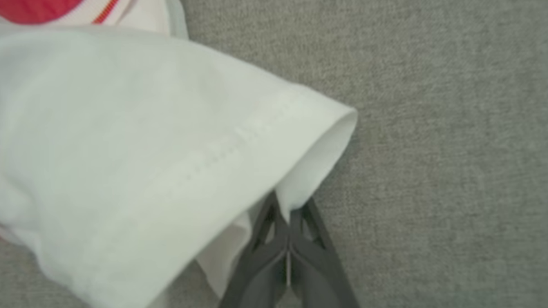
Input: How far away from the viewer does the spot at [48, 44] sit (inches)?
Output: 2.8
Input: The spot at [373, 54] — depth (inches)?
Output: 4.2
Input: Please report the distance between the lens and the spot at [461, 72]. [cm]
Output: 10.0
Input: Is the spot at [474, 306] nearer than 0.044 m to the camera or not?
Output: no
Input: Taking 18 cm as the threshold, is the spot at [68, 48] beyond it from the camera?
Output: no
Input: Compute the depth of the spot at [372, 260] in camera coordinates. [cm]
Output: 9.5
